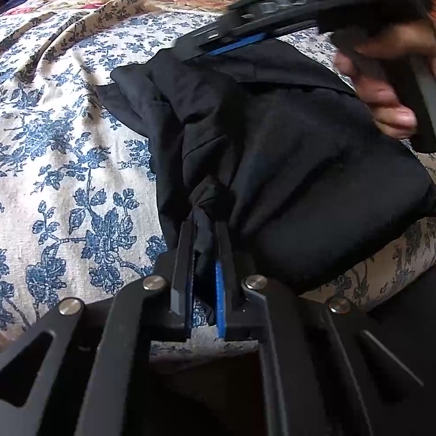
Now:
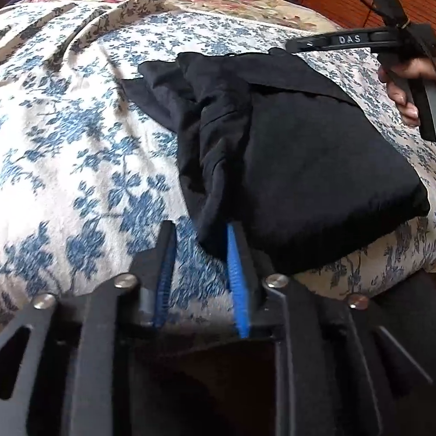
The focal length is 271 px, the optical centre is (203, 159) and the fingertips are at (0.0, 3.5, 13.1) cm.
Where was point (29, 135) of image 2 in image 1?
out of view
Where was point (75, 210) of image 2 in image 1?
[34, 235]
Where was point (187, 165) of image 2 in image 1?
[166, 175]
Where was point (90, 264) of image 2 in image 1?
[52, 296]
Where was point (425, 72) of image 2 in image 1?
[416, 44]
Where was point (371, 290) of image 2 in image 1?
[379, 298]
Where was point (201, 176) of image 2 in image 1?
[183, 186]
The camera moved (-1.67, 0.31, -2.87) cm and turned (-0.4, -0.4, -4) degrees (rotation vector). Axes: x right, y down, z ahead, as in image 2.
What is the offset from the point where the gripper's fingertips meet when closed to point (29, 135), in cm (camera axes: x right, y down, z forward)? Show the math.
In image 1: out of view, so can't triangulate
Depth ≈ 20.0 cm
Right of the camera ≈ -15.2 cm
Down from the camera ≈ -2.1 cm
From the fingertips = (right, down, depth) − fingertips = (-15.2, -2.1, 20.0) − (0.0, 3.5, 13.1) = (-15.2, -5.6, 6.9) cm
If I closed now, would that point be between the fingertips? no
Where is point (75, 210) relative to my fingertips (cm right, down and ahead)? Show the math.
In image 1: (34, 235)
Lens distortion: too large to triangulate
Depth ≈ 15.8 cm
Right of the camera ≈ -8.3 cm
Down from the camera ≈ 3.2 cm
From the fingertips = (right, down, depth) − fingertips = (-8.3, 3.2, 15.8) − (0.0, 3.5, 13.1) = (-8.3, -0.3, 2.7) cm
If I closed now, would that point be between the fingertips? no
